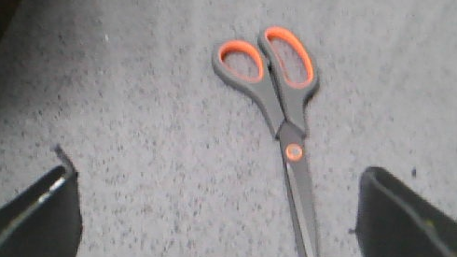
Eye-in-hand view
Q1. After going 3 inches forward, am I still short of the scissors at pixel (283, 124)?
a: No
b: Yes
A1. b

Q2. Is the target, the scissors at pixel (283, 124), left or right of where the fingers are?
a: left
b: right
A2. b

